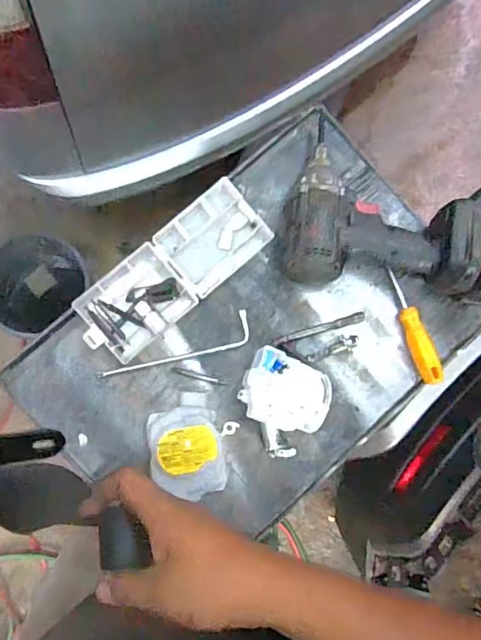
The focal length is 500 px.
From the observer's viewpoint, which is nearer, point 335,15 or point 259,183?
point 259,183

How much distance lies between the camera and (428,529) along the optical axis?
3.188ft

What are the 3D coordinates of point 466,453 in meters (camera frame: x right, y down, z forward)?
(0.433, 0.268, 0.948)

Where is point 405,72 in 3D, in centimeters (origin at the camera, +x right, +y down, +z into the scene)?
(49.0, -72.0, 163.9)

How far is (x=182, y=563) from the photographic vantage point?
0.995ft

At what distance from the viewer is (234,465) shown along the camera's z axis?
1.722 feet

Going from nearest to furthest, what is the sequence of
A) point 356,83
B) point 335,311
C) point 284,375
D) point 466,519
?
point 284,375 → point 335,311 → point 466,519 → point 356,83

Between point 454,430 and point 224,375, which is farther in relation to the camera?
point 454,430

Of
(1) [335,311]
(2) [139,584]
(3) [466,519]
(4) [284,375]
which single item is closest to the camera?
(2) [139,584]

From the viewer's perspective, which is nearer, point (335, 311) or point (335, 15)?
point (335, 311)

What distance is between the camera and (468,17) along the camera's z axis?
5.744 ft

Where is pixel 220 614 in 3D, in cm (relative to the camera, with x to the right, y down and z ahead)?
(-1.3, 19.1, 29.4)

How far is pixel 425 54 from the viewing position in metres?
1.718

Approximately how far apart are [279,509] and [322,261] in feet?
0.886

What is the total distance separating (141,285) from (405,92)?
1367mm

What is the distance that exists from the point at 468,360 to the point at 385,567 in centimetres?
49.9

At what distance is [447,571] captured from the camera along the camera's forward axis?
1459 mm

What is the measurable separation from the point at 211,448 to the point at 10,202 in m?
1.215

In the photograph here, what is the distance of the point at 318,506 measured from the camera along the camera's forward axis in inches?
52.90

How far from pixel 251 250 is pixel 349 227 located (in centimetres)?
11.0

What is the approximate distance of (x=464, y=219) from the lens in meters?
0.540

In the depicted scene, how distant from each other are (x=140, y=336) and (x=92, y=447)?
132 millimetres

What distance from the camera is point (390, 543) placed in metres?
1.059
